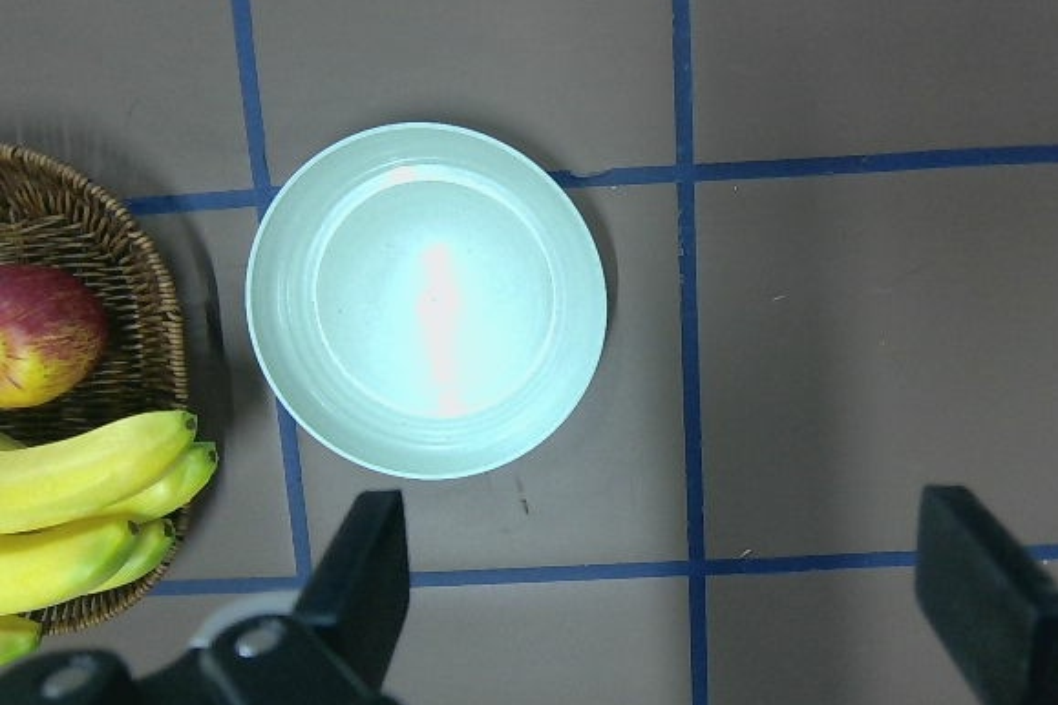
Quick check: width of the plate @ column 424, row 291, in cm? Round it.
Answer:
The plate @ column 424, row 291 is roughly 20 cm across.
